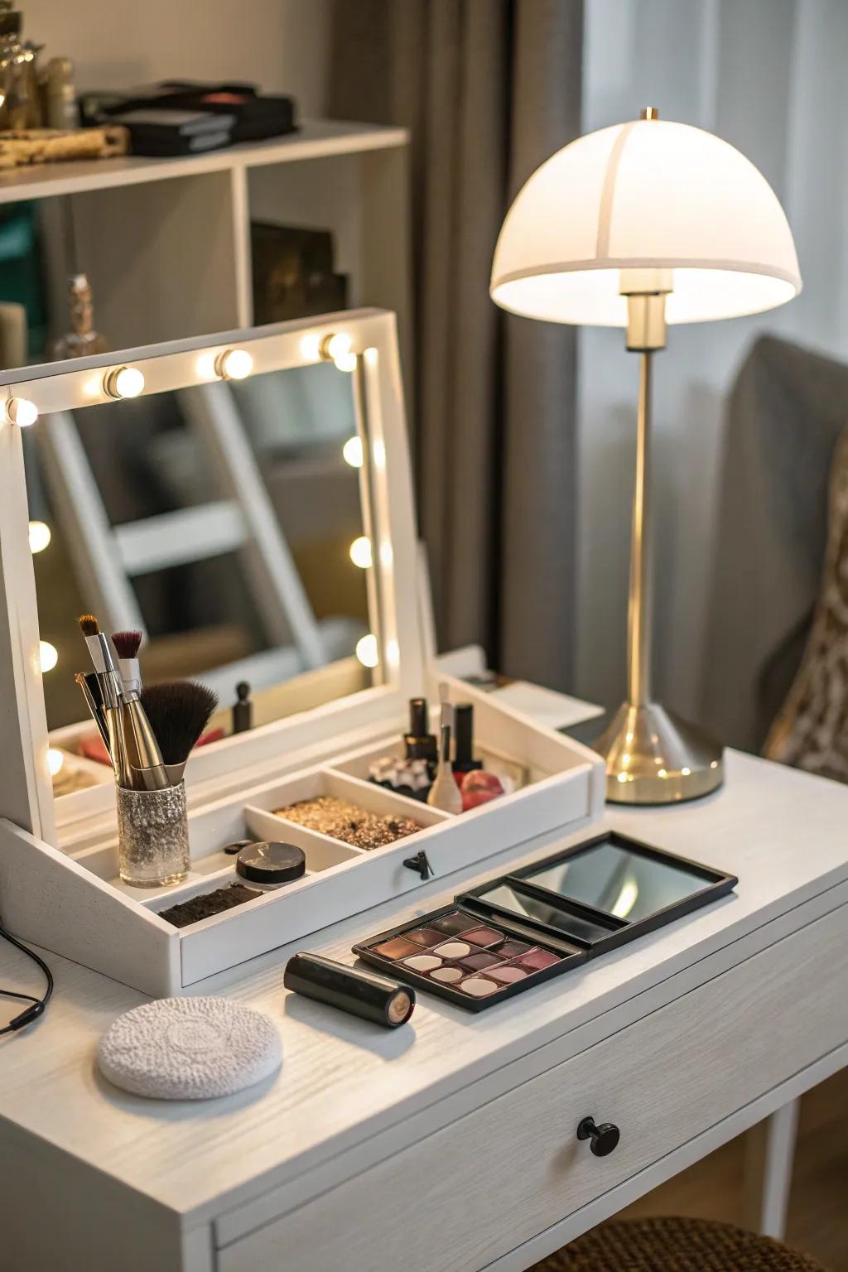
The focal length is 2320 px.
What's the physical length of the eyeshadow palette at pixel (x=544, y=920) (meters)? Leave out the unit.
0.23
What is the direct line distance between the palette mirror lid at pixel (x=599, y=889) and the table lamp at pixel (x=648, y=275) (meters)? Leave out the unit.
0.41
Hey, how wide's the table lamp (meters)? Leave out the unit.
0.19
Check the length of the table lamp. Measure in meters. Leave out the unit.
0.43
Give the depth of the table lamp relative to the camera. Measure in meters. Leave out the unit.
1.55
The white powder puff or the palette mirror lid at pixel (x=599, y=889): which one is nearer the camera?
white powder puff
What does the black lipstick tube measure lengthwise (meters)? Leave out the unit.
0.07
